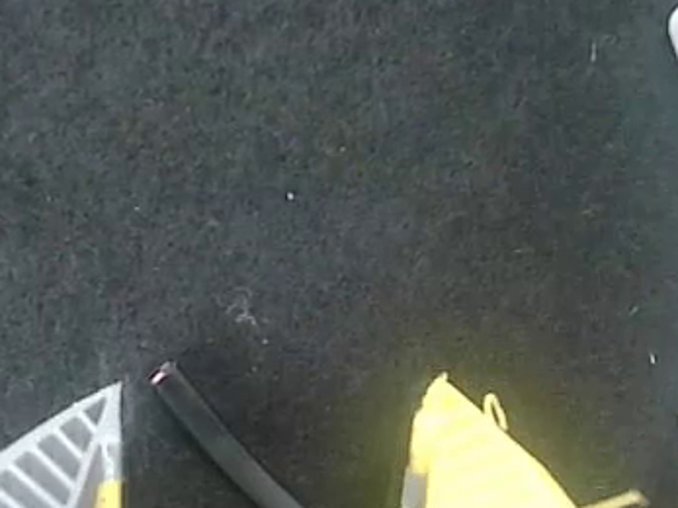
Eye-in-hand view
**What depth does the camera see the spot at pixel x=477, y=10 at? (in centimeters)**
About 14.1 cm

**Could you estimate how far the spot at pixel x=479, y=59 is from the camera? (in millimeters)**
About 141 mm

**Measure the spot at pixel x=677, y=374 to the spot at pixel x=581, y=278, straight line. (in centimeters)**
About 2.3 cm

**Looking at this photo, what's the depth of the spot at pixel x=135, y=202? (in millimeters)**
About 130 mm

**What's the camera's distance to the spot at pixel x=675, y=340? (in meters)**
About 0.154 m

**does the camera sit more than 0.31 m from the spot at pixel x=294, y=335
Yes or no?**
No

